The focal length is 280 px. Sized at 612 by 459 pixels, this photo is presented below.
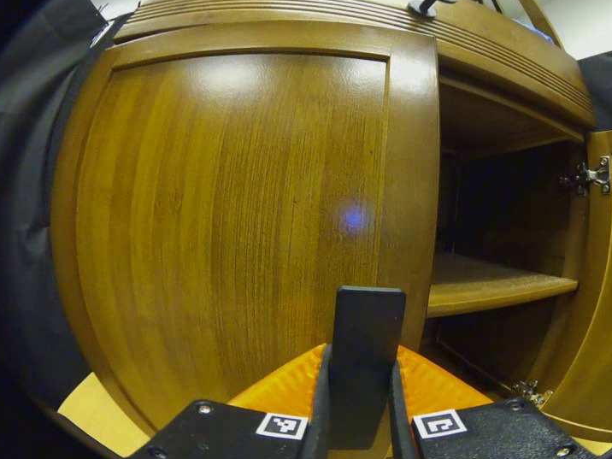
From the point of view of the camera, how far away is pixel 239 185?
14.6cm

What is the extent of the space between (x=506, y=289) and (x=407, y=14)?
0.298m

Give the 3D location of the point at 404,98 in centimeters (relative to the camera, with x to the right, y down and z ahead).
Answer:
(5.4, -8.5, 13.3)

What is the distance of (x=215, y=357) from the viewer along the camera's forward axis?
0.159m

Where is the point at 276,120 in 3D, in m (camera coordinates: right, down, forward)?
(-0.018, -0.067, 0.141)

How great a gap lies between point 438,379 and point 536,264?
1.005 ft

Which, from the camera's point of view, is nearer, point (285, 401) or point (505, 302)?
point (285, 401)

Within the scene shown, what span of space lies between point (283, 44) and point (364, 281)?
0.555ft

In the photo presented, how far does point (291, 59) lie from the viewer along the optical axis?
13.6 centimetres

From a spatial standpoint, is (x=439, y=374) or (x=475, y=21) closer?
(x=439, y=374)

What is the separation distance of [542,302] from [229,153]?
39.7cm

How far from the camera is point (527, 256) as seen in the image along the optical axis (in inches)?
11.34

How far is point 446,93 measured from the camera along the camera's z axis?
0.176m

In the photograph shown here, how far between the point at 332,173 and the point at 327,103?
0.046 m

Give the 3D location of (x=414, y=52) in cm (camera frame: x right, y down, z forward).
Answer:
(6.4, -12.8, 12.9)

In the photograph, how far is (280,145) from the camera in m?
0.143

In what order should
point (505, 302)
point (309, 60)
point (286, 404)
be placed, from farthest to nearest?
1. point (505, 302)
2. point (309, 60)
3. point (286, 404)

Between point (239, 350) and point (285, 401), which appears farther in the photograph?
point (239, 350)

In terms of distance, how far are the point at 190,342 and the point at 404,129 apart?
0.659 ft

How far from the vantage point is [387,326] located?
12.1cm

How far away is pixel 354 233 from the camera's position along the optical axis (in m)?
0.147

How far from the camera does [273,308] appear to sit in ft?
0.508

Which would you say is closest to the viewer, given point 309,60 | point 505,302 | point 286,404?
point 286,404
